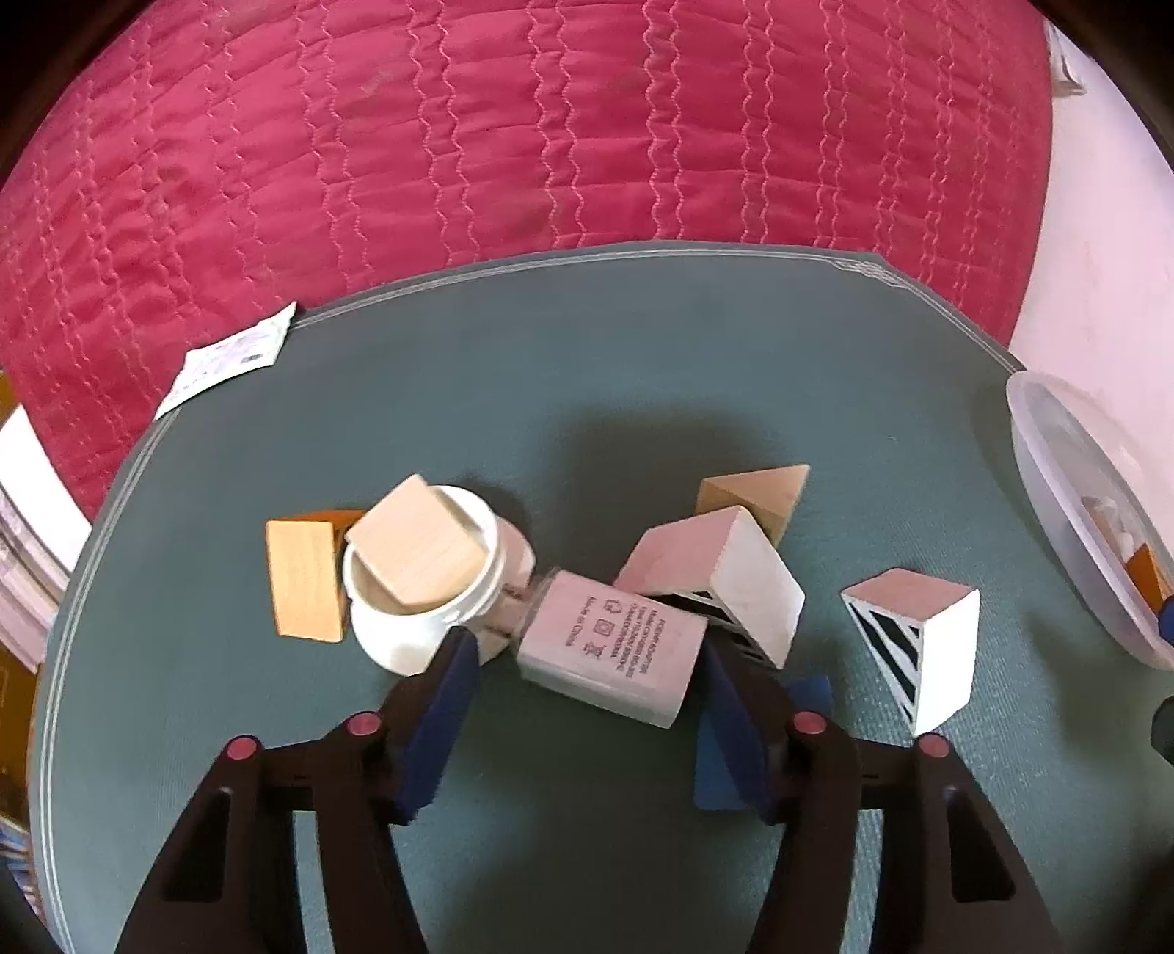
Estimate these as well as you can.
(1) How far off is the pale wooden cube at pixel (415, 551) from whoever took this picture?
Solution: 0.125 meters.
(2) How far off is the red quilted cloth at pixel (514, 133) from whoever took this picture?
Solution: 0.283 meters.
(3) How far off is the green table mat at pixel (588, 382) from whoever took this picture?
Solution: 0.219 meters.
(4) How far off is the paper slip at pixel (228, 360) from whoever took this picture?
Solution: 0.285 meters.
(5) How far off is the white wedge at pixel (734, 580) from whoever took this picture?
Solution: 0.113 meters.
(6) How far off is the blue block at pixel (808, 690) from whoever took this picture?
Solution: 0.098 meters.
